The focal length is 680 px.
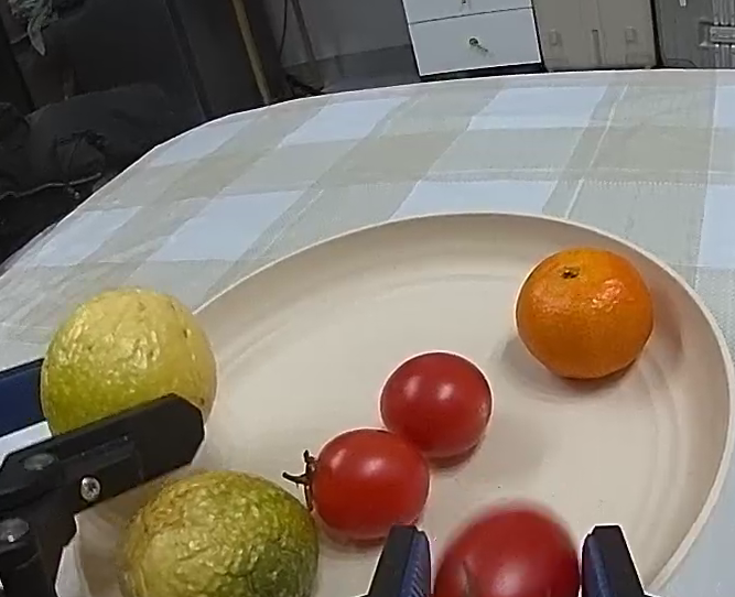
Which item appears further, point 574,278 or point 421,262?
point 421,262

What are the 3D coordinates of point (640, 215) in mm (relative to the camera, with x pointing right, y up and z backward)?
(115, 38, -272)

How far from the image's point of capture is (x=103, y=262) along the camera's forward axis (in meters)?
0.41

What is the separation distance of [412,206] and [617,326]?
16.9cm

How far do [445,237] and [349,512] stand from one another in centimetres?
13.2

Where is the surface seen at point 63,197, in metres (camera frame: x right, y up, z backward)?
(-0.399, 0.138, -0.811)

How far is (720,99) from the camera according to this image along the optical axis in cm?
36.1

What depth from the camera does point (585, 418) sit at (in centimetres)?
18.5

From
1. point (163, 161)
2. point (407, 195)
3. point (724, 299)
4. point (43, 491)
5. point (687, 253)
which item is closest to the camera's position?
point (43, 491)

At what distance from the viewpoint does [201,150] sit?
551mm

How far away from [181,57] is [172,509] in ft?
6.90

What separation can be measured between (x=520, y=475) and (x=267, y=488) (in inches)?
2.72

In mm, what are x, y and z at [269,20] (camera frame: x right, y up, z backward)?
(-382, 994, -2270)

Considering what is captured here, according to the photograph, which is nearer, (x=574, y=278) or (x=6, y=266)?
(x=574, y=278)

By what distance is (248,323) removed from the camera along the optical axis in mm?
260

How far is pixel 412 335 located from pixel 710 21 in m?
1.76

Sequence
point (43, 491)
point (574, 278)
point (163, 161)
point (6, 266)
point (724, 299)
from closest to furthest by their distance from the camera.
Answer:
1. point (43, 491)
2. point (574, 278)
3. point (724, 299)
4. point (163, 161)
5. point (6, 266)

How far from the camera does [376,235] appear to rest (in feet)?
0.88

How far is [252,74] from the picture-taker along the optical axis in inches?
88.66

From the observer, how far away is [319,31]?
2.27 metres

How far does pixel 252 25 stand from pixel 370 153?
2030 millimetres

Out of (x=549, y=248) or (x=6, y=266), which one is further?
(x=6, y=266)

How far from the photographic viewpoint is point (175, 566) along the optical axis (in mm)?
136
